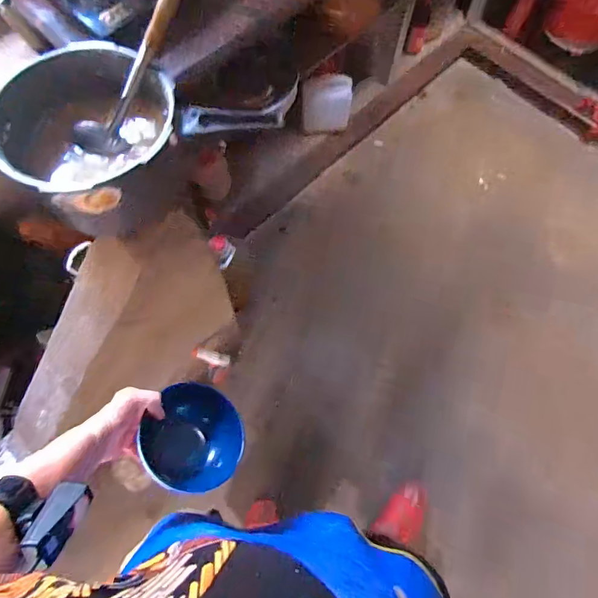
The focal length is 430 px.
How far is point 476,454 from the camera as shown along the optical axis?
1.554 m

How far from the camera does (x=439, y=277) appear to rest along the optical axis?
174.4cm

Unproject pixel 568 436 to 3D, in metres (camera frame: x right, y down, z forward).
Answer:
(0.877, 0.443, 1.462)

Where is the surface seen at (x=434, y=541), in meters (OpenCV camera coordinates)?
(0.437, 0.782, 1.459)

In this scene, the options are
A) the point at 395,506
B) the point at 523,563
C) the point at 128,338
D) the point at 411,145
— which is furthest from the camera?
the point at 411,145

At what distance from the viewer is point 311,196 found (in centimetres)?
166.8

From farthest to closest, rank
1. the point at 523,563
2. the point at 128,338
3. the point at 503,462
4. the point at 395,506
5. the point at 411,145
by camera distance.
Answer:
the point at 411,145
the point at 503,462
the point at 523,563
the point at 395,506
the point at 128,338

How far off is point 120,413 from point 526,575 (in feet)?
4.533

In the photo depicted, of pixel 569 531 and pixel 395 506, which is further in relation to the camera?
pixel 569 531

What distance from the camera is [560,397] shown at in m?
1.503

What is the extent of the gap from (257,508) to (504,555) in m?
0.794

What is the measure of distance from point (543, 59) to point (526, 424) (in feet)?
4.638

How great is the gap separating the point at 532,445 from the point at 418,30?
150.5 cm

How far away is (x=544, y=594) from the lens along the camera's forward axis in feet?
4.332

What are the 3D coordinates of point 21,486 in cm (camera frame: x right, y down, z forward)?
(-26.0, 17.4, 40.5)

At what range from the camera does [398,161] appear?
1.684 m

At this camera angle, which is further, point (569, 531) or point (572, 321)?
point (572, 321)

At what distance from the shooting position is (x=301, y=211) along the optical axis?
1.673 m

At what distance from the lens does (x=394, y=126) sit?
1644 millimetres

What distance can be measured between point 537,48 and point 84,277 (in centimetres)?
189.6

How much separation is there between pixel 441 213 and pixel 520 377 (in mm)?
674

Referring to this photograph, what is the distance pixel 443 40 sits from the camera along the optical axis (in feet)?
5.502

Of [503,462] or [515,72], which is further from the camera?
[515,72]
